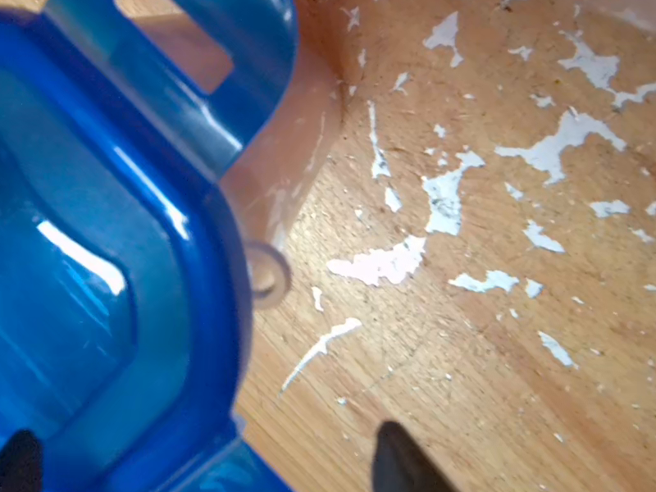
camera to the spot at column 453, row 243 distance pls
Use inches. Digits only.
8.8

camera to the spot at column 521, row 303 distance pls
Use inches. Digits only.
9.0

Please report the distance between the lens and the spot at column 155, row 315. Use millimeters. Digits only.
77

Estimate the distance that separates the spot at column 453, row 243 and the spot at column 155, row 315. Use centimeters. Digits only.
16.3

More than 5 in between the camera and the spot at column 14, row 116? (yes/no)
No

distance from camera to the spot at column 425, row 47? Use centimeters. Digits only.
19.8

